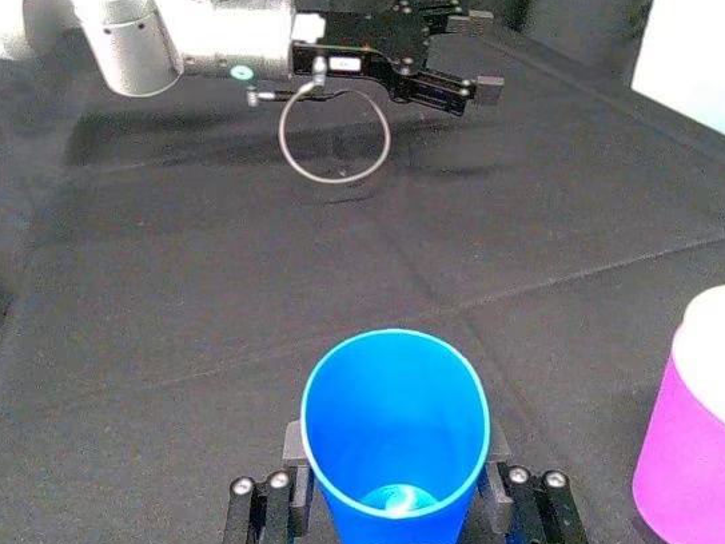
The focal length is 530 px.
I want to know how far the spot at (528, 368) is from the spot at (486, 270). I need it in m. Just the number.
0.083
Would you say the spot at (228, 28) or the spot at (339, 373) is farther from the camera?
spot at (228, 28)
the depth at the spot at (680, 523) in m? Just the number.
0.191
